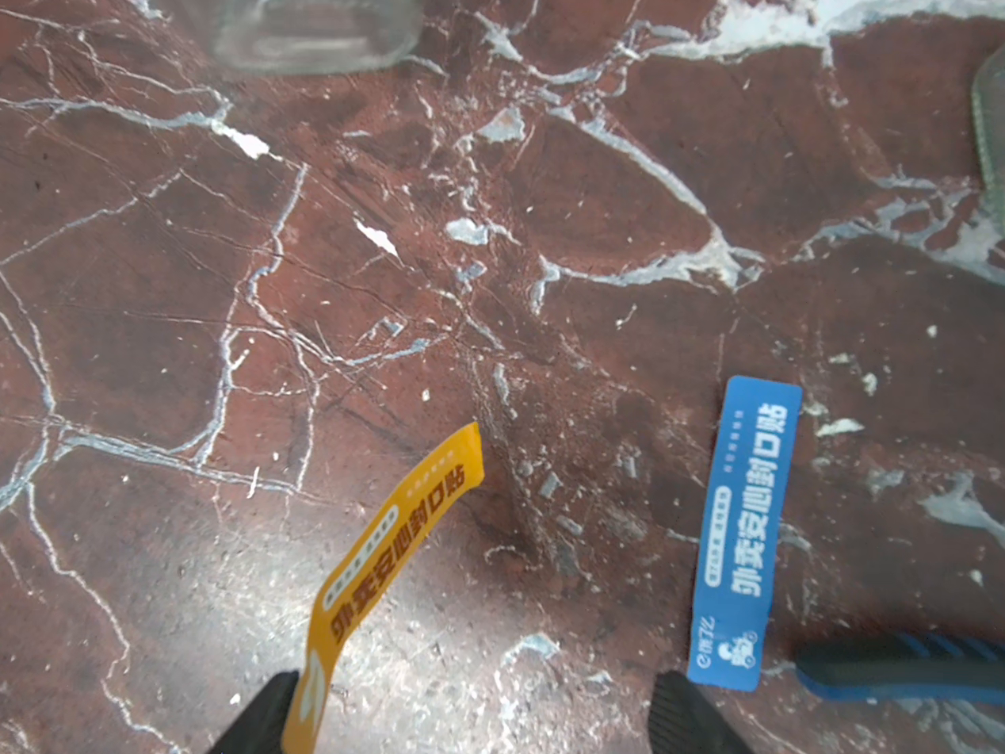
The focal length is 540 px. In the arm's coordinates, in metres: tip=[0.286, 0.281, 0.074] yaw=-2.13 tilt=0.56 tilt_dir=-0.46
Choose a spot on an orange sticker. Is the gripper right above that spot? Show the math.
Orange sticker: at (452, 470)
Spot straight below the gripper: (488, 603)
Offset right in the picture: about -0.011 m
Offset up in the picture: about 0.036 m
Picture right, in the arm's axes = (cos(yaw), sin(yaw)) = (cos(-2.13), sin(-2.13)) = (-0.531, -0.848)
Picture up, in the arm's axes = (-sin(yaw), cos(yaw)) = (0.848, -0.531)
Move = offset right * picture right + offset up * picture up = -0.011 * (-0.531, -0.848) + 0.036 * (0.848, -0.531) = (0.036, -0.010) m
Target = tip + move = (0.286, 0.281) + (0.036, -0.010) = (0.322, 0.271) m
Length of the move = sqrt(0.036^2 + (-0.010)^2) = 0.037 m
Lined up (within 0.02 m)? 0.037 >= 0.02, so no
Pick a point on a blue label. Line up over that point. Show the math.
Blue label: at (758, 424)
Spot straight below the gripper: (488, 603)
Offset right in the picture: about 0.077 m
Offset up in the picture: about 0.049 m
Picture right, in the arm's axes = (cos(yaw), sin(yaw)) = (cos(-2.13), sin(-2.13)) = (-0.531, -0.848)
Picture up, in the arm's axes = (-sin(yaw), cos(yaw)) = (0.848, -0.531)
Move = offset right * picture right + offset up * picture up = 0.077 * (-0.531, -0.848) + 0.049 * (0.848, -0.531) = (0.001, -0.091) m
Target = tip + move = (0.286, 0.281) + (0.001, -0.091) = (0.287, 0.190) m
Length of the move = sqrt(0.001^2 + (-0.091)^2) = 0.091 m
Lined up before the move (within 0.02 m)? 0.091 >= 0.02, so no
